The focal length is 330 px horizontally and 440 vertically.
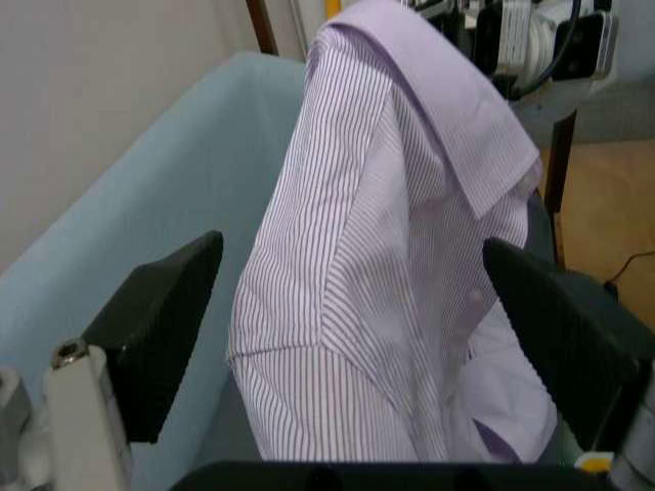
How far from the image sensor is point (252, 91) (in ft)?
2.604

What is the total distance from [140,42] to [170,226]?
323 millimetres

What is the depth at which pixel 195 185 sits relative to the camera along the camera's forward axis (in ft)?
2.141

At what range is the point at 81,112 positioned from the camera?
605 mm

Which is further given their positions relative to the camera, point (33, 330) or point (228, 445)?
point (228, 445)

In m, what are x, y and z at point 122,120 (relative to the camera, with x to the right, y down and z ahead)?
(-0.409, -0.191, 0.668)

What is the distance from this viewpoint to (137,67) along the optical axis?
0.690 meters

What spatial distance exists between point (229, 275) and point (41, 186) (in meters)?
0.345

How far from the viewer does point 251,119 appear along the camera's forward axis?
2.603 ft

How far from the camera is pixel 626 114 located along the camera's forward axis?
1.420m

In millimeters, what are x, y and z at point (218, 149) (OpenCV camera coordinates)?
(-225, -153, 702)

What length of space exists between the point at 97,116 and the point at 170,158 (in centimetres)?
16.2

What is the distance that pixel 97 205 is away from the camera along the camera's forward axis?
521 millimetres

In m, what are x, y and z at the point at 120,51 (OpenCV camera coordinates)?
(-0.408, -0.291, 0.659)

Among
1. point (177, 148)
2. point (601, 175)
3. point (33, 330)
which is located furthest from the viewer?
point (601, 175)

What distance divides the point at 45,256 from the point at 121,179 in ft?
0.458

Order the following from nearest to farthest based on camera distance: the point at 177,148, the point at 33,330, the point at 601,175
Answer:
the point at 33,330 → the point at 177,148 → the point at 601,175

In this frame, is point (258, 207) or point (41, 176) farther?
point (258, 207)

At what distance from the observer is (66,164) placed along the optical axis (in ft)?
1.931

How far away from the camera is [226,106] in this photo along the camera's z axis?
0.725m

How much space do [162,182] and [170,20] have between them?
341mm

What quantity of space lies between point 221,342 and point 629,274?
1214 mm

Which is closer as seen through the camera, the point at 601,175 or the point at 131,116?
the point at 131,116
